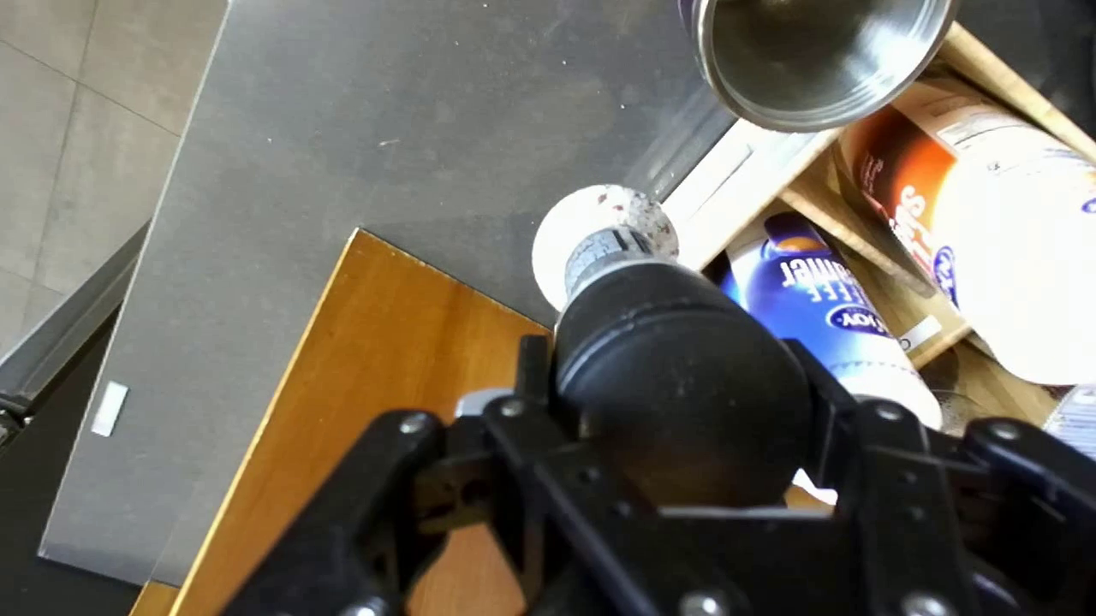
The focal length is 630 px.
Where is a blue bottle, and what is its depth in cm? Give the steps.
Location: (810, 298)
Endpoints: (754, 245), (942, 411)
Apparent size = √((942 - 754)² + (411 - 245)²) = 251 px
Physical size ≈ 13.0 cm
Distance = focal length × physical size / apparent size = 630 × 13.0 / 251 = 32.6 cm
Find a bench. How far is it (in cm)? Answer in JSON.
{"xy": [412, 155], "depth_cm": 41.0}
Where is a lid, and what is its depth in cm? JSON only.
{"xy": [677, 341], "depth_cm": 12.8}
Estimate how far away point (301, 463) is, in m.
0.294
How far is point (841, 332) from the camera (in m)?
0.293
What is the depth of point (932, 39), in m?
0.208
